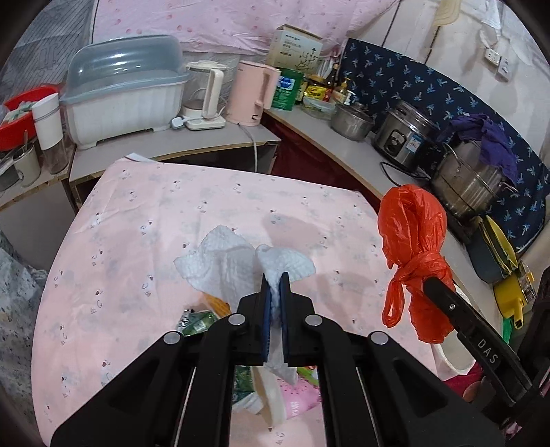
depth of the spot at [211, 386] - 4 cm.
sensor-to-spot at [253, 394] distance - 16 cm.
the spot at [377, 306] z-depth - 32 cm.
the spot at [393, 188] or the spot at [182, 159] farther away - The spot at [182, 159].
the spot at [168, 206] → the spot at [377, 306] length - 41 cm.
the spot at [173, 78] depth (from camera) - 44 cm.
